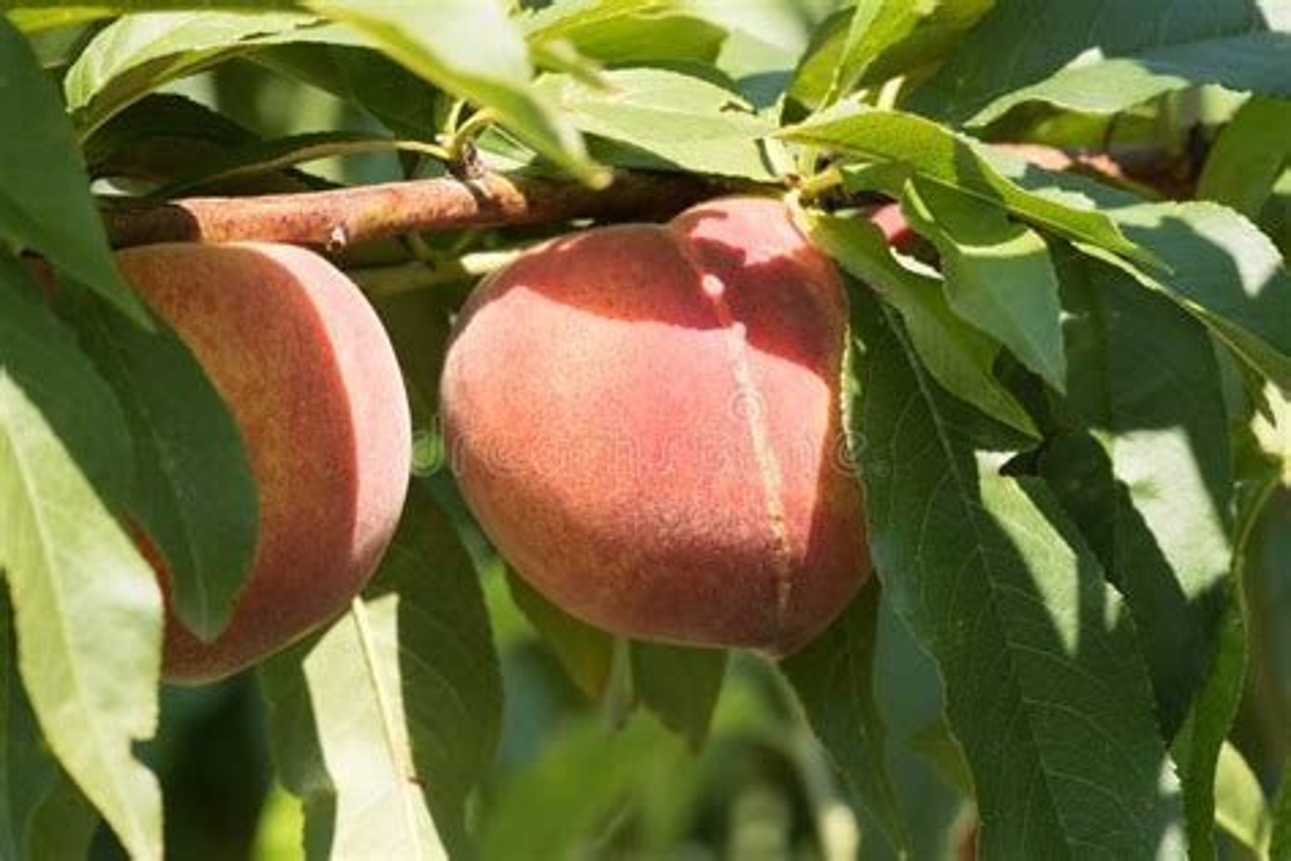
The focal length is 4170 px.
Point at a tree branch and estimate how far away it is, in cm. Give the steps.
Location: (399, 211)
Edge pixels: (104, 222), (714, 189)
Span in the image = √((714 − 104)² + (222 − 189)²) = 611 px
Real span ≈ 9.6 cm
Depth = focal length × real span ÷ span in the image = 4170 × 9.6 ÷ 611 = 65.5 cm
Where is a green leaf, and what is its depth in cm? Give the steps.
Location: (1145, 470)
Edge pixels: (1107, 268), (1177, 726)
Span in the image = √((1177 − 1107)² + (726 − 268)²) = 463 px
Real span ≈ 7.5 cm
Depth = focal length × real span ÷ span in the image = 4170 × 7.5 ÷ 463 = 67.5 cm
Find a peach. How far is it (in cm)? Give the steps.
Location: (665, 426)
Edge pixels: (573, 235), (780, 649)
Span in the image = √((780 − 573)² + (649 − 235)²) = 463 px
Real span ≈ 7.3 cm
Depth = focal length × real span ÷ span in the image = 4170 × 7.3 ÷ 463 = 65.7 cm
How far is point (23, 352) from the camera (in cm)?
57.6
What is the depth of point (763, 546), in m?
0.654
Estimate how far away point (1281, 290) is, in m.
0.642
